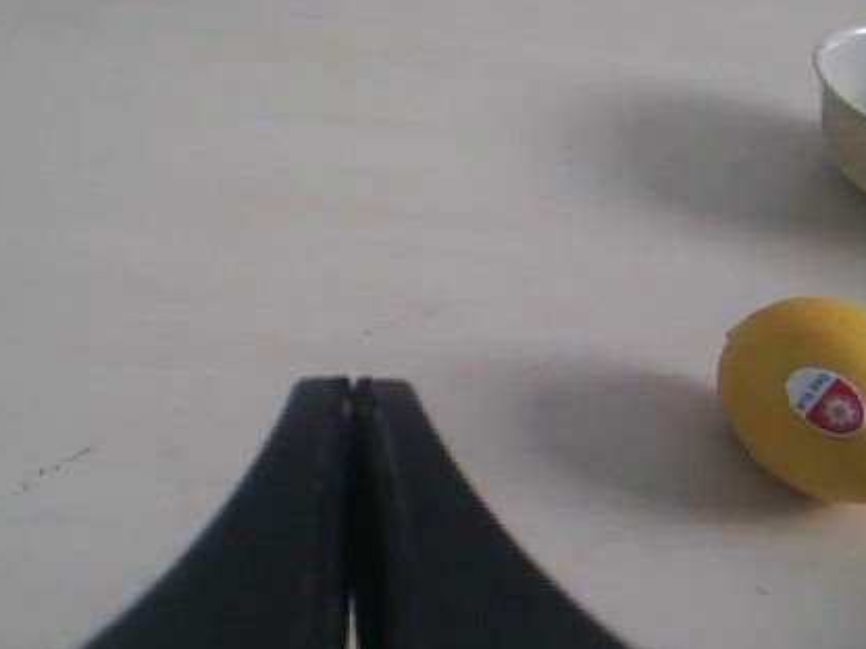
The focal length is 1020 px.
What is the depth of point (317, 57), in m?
0.552
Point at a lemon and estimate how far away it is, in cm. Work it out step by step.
Position in the image: (839, 404)
Edges: (837, 300), (837, 500)
Size in pixels = 500 - 300 = 200 px
Physical size ≈ 5.9 cm
Depth = focal length × physical size / size in pixels = 1020 × 5.9 / 200 = 30.1 cm
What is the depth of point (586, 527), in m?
0.315
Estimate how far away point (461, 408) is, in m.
0.352
